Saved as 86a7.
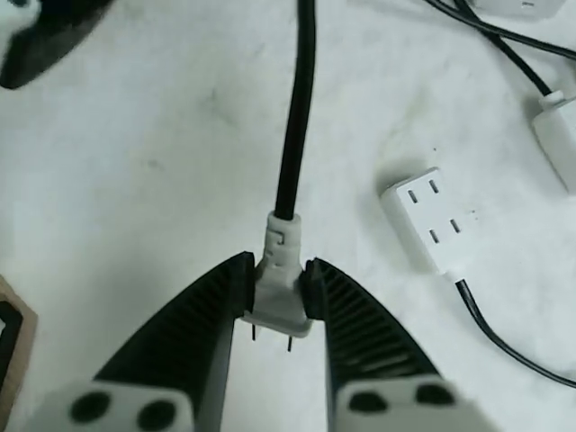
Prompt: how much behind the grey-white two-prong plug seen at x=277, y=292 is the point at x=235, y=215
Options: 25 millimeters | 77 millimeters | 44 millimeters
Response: 77 millimeters

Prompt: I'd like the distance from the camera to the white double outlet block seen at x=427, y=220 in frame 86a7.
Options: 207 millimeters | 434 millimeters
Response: 207 millimeters

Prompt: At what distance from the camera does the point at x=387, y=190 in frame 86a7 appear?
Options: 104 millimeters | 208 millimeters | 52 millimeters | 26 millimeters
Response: 208 millimeters

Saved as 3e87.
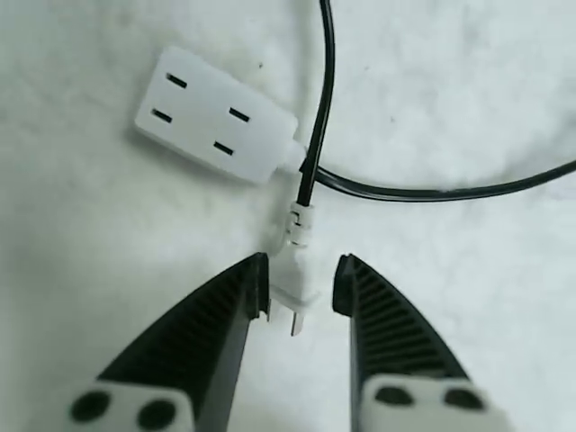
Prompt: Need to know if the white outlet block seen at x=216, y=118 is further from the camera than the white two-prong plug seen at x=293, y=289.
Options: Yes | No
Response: No

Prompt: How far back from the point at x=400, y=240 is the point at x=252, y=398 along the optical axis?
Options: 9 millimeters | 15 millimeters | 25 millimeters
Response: 25 millimeters

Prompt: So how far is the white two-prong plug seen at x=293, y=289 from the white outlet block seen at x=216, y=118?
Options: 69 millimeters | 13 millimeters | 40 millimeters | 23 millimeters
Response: 69 millimeters

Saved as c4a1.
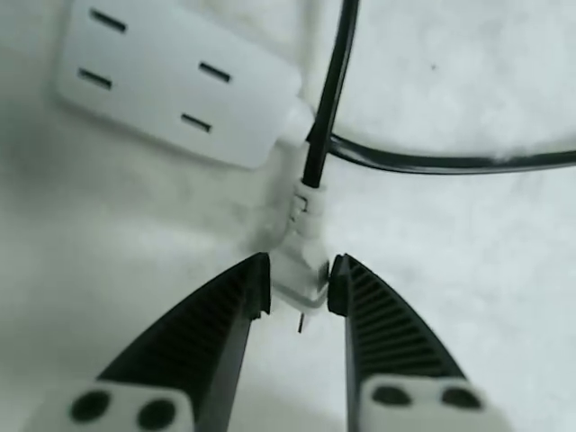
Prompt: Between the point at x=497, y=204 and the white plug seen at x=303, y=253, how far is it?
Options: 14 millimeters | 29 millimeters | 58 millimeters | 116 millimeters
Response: 58 millimeters

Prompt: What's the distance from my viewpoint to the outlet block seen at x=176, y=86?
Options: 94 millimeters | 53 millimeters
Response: 94 millimeters

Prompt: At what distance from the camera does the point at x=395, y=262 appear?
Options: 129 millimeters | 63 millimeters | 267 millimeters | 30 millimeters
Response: 129 millimeters

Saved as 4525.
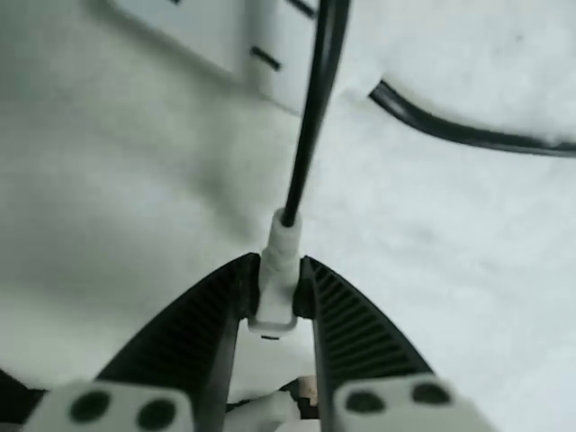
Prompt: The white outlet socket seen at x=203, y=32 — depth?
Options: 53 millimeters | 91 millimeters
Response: 91 millimeters

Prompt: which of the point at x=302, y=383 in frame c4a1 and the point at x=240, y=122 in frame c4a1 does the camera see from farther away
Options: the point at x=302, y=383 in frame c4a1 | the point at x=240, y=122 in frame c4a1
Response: the point at x=302, y=383 in frame c4a1

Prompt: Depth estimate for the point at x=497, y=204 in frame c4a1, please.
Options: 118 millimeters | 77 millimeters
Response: 118 millimeters

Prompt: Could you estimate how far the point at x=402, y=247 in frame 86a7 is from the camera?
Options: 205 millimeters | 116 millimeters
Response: 205 millimeters

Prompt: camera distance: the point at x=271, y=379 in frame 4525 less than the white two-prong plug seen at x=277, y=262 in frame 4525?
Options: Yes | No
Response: No

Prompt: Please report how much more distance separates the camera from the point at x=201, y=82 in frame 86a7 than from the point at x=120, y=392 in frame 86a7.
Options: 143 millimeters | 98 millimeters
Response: 143 millimeters

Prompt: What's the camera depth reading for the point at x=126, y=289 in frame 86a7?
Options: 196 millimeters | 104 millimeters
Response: 196 millimeters

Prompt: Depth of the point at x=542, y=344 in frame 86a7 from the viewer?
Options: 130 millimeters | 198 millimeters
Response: 198 millimeters

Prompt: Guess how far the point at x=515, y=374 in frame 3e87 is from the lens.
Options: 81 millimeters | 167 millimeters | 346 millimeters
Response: 167 millimeters

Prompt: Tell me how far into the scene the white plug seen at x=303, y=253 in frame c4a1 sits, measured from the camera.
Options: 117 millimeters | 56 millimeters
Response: 117 millimeters

